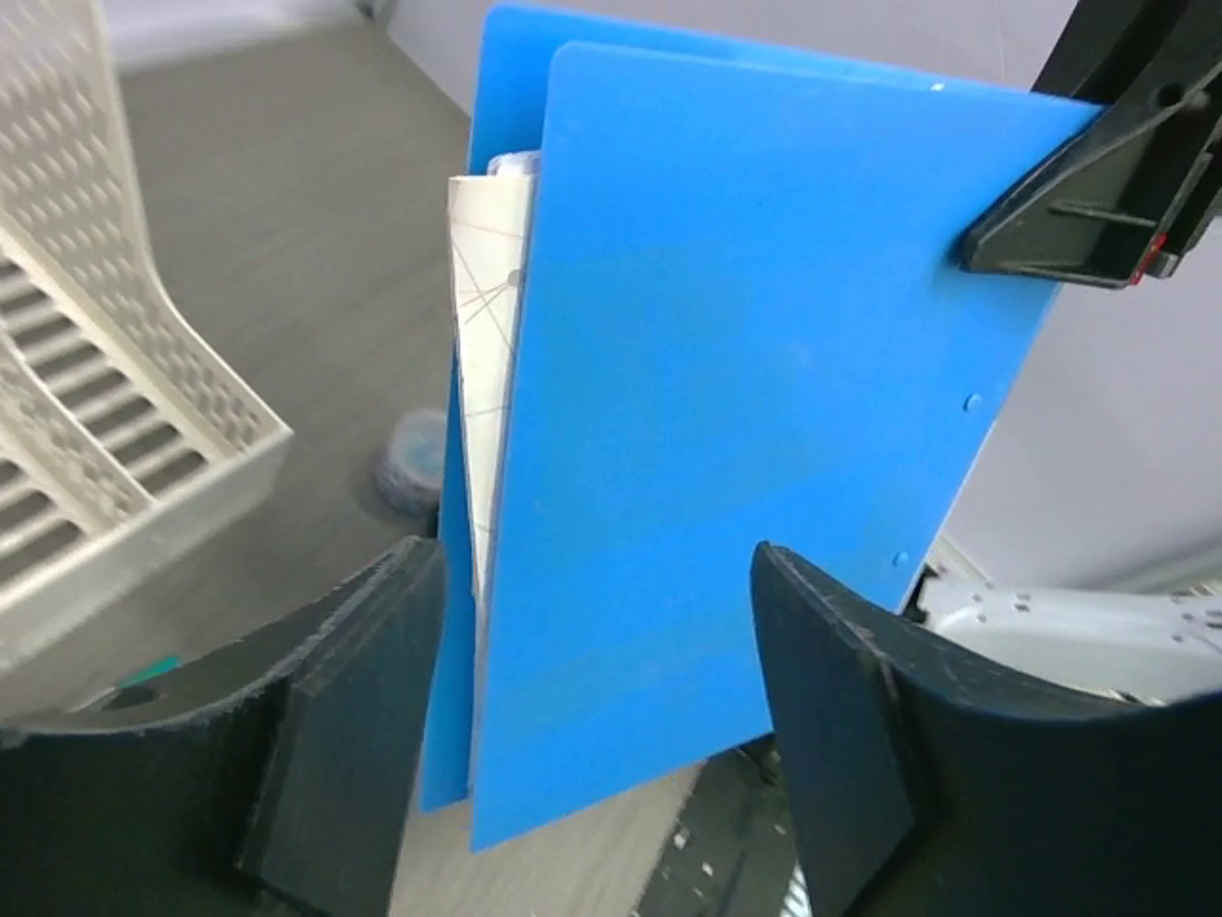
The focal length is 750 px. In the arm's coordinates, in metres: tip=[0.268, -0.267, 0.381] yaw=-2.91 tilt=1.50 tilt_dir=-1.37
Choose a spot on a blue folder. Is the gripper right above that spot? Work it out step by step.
Blue folder: at (760, 354)
Going straight down, the gripper lands at: (282, 830)
Offset right in the picture ≈ 0.063 m
Offset up in the picture ≈ 0.092 m
Picture right, in the arm's axes = (cos(yaw), sin(yaw)) = (cos(-2.91), sin(-2.91)) = (-0.973, -0.230)
Picture up, in the arm's axes = (-sin(yaw), cos(yaw)) = (0.230, -0.973)
Move = offset right × picture right + offset up × picture up = 0.063 × (-0.973, -0.230) + 0.092 × (0.230, -0.973) = (-0.040, -0.104) m
Goal = tip + move = (0.268, -0.267) + (-0.040, -0.104) = (0.228, -0.371) m
Distance to move = √((-0.040)² + (-0.104)²) = 0.111 m
Lined up (within 0.02 m)? 0.111 ≥ 0.02, so no
